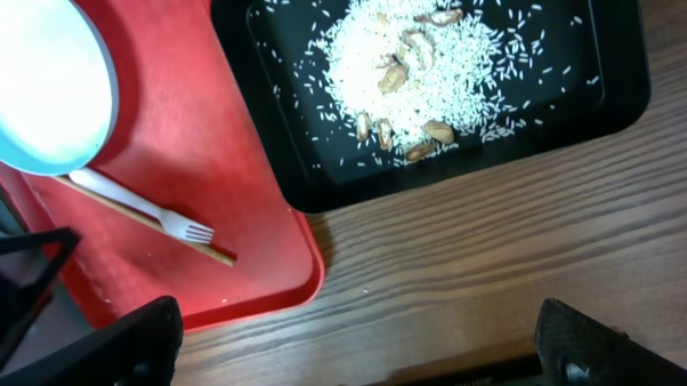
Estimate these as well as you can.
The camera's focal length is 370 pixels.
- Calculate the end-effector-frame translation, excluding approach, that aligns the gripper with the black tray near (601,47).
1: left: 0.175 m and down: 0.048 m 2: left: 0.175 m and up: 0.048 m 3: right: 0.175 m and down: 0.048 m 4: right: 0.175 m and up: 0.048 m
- 4
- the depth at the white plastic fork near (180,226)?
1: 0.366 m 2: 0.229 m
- 1
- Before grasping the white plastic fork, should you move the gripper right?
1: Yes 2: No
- 2
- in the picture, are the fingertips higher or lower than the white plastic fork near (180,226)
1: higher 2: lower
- 2
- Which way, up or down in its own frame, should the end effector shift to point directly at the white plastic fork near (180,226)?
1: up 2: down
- 2
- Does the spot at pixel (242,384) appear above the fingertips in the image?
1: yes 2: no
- 2
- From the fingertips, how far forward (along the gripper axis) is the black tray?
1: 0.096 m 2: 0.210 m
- 2
